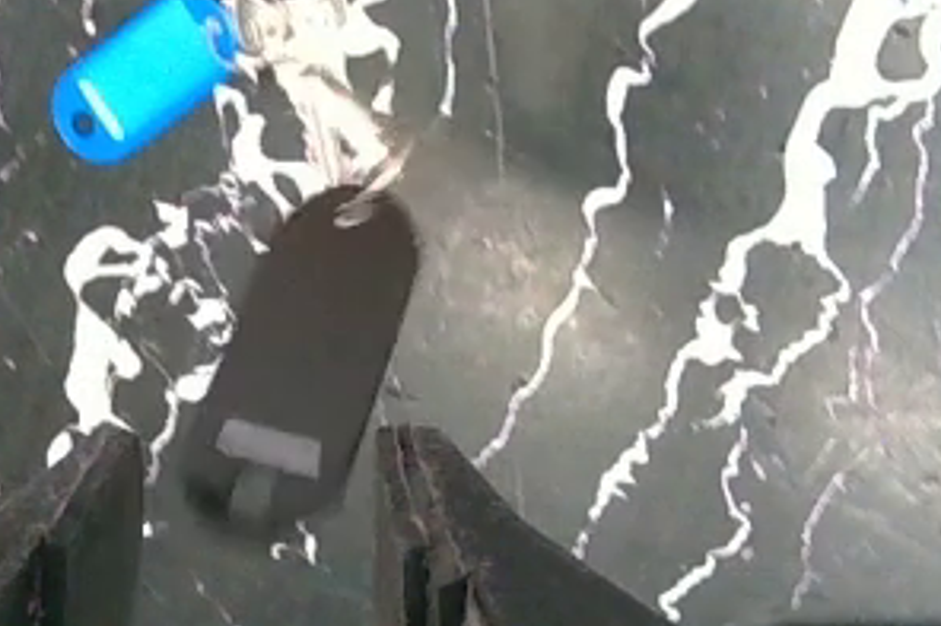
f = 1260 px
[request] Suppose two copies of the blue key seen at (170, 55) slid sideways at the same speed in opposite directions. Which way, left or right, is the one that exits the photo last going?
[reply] right
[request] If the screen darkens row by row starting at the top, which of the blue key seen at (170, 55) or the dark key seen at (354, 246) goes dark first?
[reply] the blue key
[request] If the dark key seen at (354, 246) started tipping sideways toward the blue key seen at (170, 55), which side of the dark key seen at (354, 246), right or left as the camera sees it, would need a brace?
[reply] left
